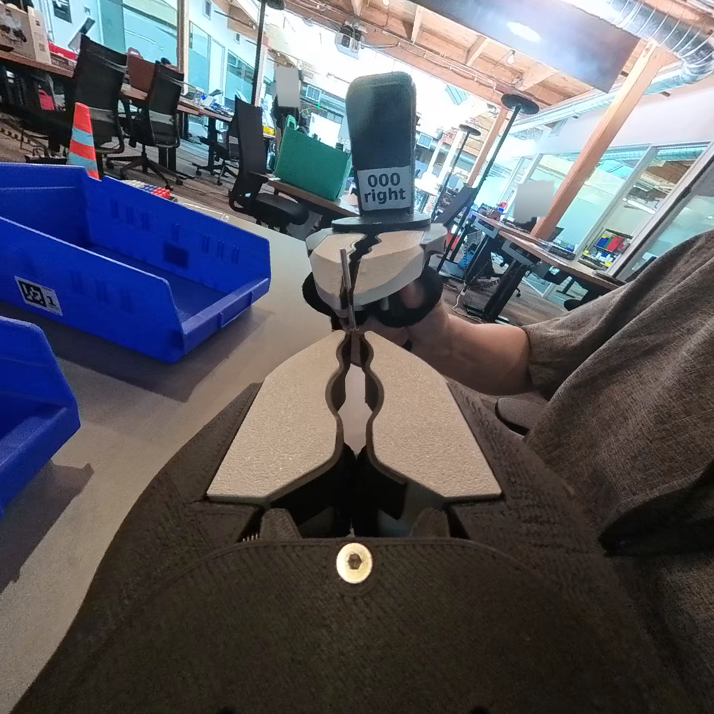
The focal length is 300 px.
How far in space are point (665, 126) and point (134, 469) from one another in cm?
603.8

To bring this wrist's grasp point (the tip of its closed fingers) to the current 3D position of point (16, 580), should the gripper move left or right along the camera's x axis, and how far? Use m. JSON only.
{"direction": "left", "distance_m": 0.181}

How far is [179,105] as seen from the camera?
10.939 ft

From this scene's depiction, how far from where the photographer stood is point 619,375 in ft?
0.866

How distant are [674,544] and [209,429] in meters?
0.270

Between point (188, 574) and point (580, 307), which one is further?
point (580, 307)

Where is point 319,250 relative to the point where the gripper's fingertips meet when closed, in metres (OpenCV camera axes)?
(-0.020, -0.049, 0.022)

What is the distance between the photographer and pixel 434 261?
4.381m

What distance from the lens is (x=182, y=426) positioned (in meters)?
0.264

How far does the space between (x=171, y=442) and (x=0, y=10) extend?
3338 millimetres

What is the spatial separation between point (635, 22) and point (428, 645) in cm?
458.5

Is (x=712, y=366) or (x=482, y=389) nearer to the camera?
(x=712, y=366)

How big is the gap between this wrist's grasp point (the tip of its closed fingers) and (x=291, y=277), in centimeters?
50.1

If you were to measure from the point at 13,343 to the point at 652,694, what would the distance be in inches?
10.82

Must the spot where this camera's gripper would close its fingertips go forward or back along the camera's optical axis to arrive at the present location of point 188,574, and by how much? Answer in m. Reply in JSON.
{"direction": "back", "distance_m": 0.095}

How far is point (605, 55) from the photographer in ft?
10.247

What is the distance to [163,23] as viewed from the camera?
4930mm

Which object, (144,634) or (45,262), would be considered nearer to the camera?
(144,634)

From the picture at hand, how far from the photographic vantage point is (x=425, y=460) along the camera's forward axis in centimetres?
7.1

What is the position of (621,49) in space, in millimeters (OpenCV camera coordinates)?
(2711, -3153, 3069)

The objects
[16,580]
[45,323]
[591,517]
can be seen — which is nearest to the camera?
[16,580]

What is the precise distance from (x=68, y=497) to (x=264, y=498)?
8.83 inches

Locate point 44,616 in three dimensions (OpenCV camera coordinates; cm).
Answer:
(-16.0, 13.2, 15.3)

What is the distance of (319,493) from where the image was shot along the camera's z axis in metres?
0.070

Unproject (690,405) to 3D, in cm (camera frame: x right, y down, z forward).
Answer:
(23.0, 3.3, 20.6)

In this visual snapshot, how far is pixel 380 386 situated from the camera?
0.094 metres

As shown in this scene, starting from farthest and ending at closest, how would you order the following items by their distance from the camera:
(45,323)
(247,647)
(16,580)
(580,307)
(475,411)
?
(580,307) > (45,323) > (16,580) > (475,411) > (247,647)
